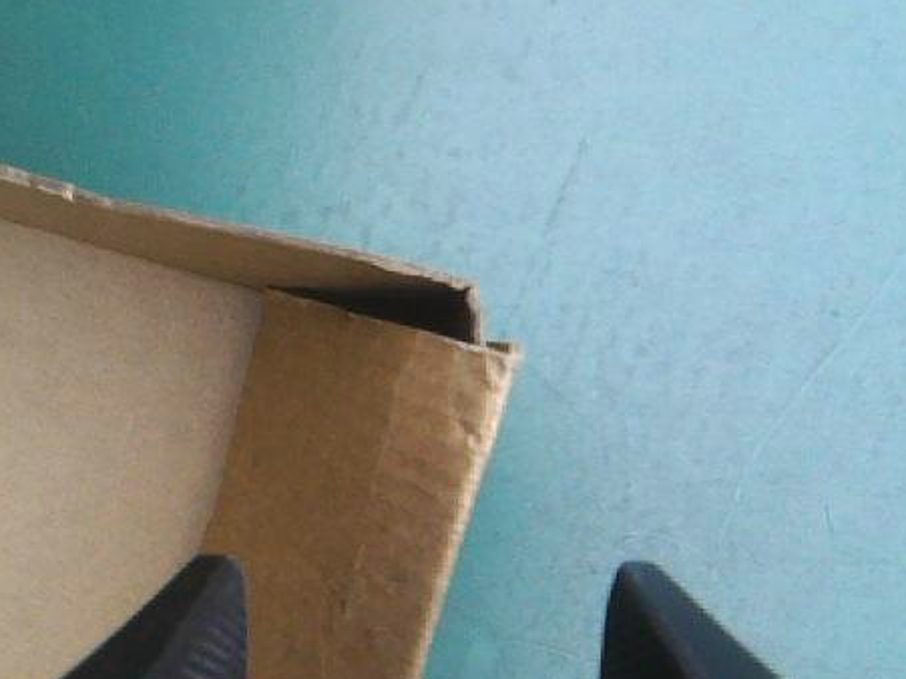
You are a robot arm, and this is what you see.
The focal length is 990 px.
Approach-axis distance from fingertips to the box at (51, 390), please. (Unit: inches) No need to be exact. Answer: 5
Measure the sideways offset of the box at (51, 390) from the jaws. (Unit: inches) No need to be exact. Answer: left by 4
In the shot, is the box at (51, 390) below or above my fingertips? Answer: above
